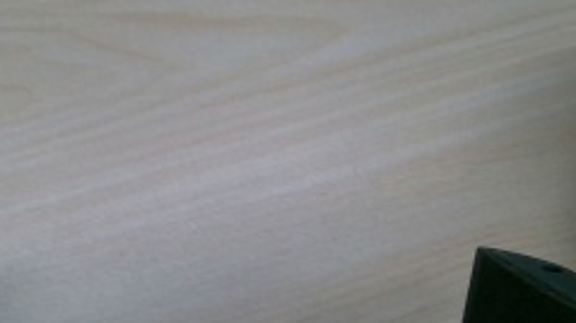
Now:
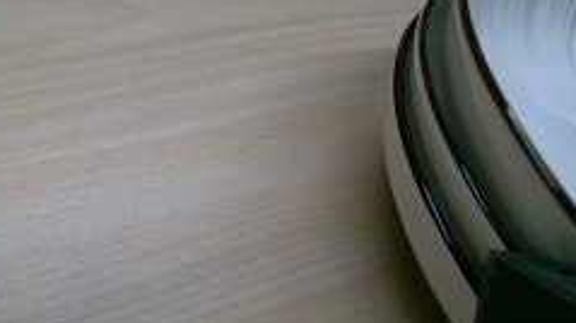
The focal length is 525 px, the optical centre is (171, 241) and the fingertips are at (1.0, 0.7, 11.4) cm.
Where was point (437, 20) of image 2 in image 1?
out of view
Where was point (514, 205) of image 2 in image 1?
out of view
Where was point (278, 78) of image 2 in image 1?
[501, 90]
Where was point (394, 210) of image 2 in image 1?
out of view
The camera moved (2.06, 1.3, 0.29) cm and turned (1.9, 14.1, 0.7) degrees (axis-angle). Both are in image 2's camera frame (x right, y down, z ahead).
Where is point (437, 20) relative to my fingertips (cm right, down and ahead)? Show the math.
Same point in image 1: out of view, so can't triangulate
Depth by eye ≈ 10.7 cm
Right of the camera = (x - centre x) * depth / focal length = (437 - 171) * 10.7 / 525 = 5.4 cm
Down from the camera = (y - centre y) * depth / focal length = (20 - 241) * 10.7 / 525 = -4.5 cm
Offset = (right, down, depth) - fingertips = (5.4, -4.5, 10.7) - (1.0, 0.7, 11.4) = (4.4, -5.2, -0.7) cm
Would the fingertips close on that exact spot? no
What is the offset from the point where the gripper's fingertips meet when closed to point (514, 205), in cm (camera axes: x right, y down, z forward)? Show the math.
Same point in image 1: out of view, so can't triangulate
Depth by eye ≈ 8.5 cm
Right of the camera = (x - centre x) * depth / focal length = (514 - 171) * 8.5 / 525 = 5.6 cm
Down from the camera = (y - centre y) * depth / focal length = (205 - 241) * 8.5 / 525 = -0.6 cm
Offset = (right, down, depth) - fingertips = (5.6, -0.6, 8.5) - (1.0, 0.7, 11.4) = (4.6, -1.3, -2.9) cm
Would the fingertips close on that exact spot? no
